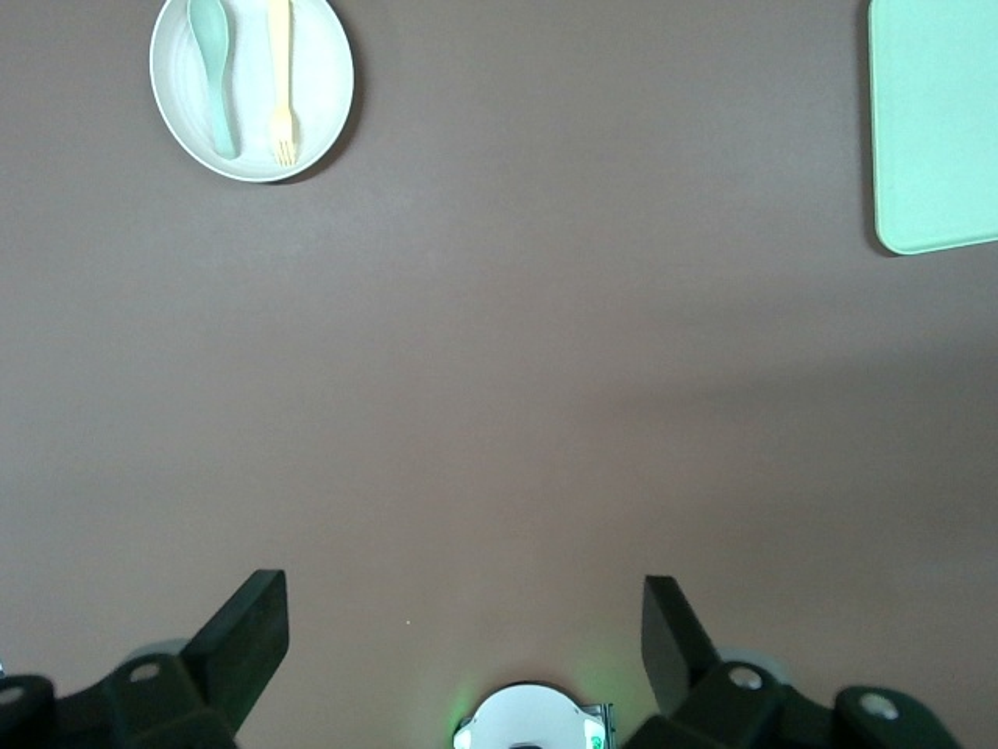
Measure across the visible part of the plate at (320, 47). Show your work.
Real size ≈ 20.0 cm
Opposite edges: (153, 91), (351, 91)
Size in pixels = 351 − 153 = 198 px
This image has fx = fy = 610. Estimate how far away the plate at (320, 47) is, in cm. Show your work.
Depth = focal length × real size ÷ size in pixels = 610 × 20.0 ÷ 198 = 61.6 cm
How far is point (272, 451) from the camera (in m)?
0.682
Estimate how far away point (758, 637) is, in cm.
71.3
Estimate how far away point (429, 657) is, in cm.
73.4
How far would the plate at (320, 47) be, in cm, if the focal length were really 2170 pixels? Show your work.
Depth = focal length × real size ÷ size in pixels = 2170 × 20.0 ÷ 198 = 219.2 cm
